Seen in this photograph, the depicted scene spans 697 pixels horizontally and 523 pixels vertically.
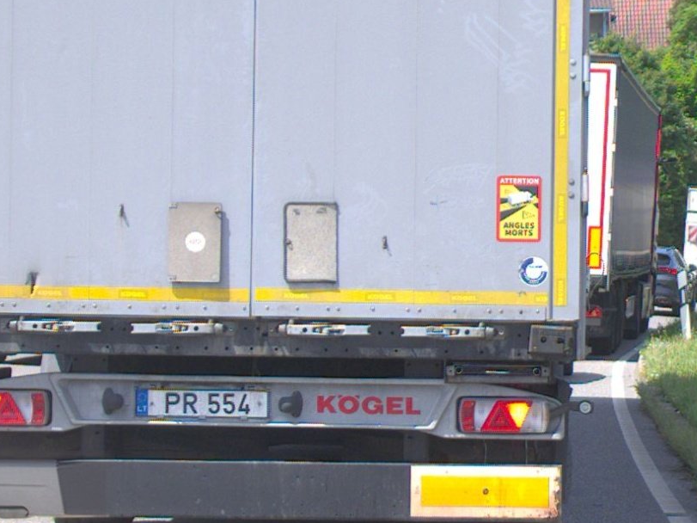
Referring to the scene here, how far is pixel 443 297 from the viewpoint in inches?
447

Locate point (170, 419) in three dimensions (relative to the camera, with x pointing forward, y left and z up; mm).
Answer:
(11438, 691, -608)

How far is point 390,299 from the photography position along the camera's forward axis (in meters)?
11.2

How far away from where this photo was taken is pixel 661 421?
79.4 feet

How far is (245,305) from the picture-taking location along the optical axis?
11.3m

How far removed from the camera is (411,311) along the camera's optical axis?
439 inches

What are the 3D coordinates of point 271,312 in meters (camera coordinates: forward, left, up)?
(11.30, 0.30, -0.19)

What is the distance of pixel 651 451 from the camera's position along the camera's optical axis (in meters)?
20.6

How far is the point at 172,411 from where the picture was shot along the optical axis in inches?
450

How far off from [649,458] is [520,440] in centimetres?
649

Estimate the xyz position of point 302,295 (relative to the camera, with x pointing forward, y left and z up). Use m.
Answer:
(11.23, 0.17, -0.13)

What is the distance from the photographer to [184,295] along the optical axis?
1128 cm

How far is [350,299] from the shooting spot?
11195mm
